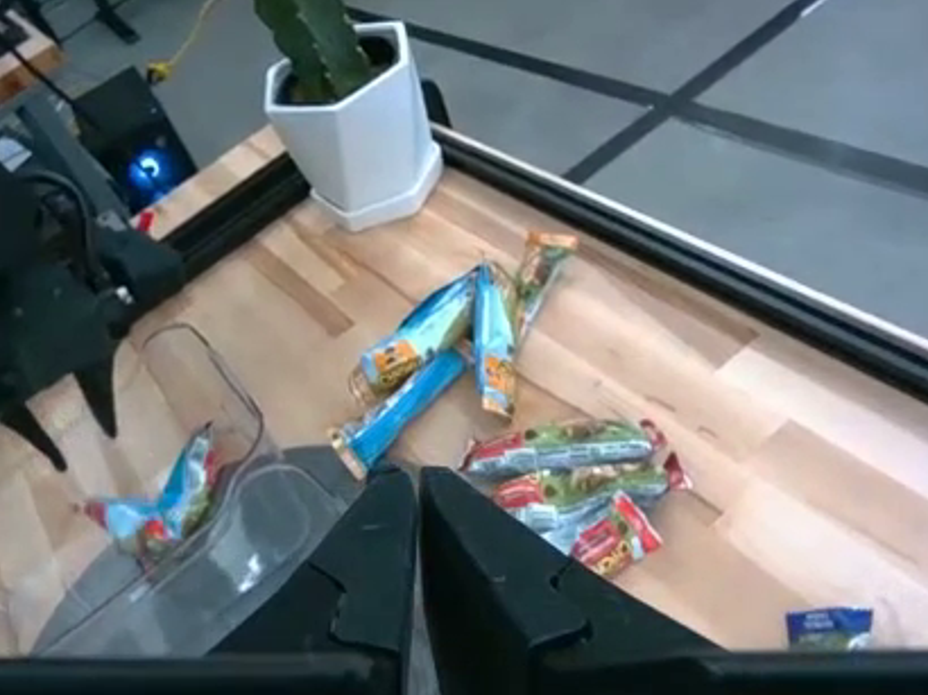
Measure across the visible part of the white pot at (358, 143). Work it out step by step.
Actual size ≈ 12.6 cm
Edge pixels: (288, 148), (425, 108)
Apparent size = √((425 - 288)² + (148 - 108)²) = 143 px
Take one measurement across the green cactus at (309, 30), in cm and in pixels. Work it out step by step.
Actual size ≈ 6.3 cm
Edge pixels: (276, 44), (348, 16)
Apparent size = √((348 - 276)² + (44 - 16)²) = 77 px
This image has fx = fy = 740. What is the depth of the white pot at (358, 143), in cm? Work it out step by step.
Depth = focal length · actual size / apparent size = 740 · 12.6 / 143 = 65.2 cm
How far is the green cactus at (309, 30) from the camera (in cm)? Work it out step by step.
Depth = focal length · actual size / apparent size = 740 · 6.3 / 77 = 60.5 cm
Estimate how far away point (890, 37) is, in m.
1.893
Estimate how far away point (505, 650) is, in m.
0.067
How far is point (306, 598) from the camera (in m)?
0.068
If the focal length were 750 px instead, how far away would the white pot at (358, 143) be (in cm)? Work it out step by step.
Depth = focal length · actual size / apparent size = 750 · 12.6 / 143 = 66.1 cm
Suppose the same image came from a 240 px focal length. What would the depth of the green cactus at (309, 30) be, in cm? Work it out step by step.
Depth = focal length · actual size / apparent size = 240 · 6.3 / 77 = 19.6 cm
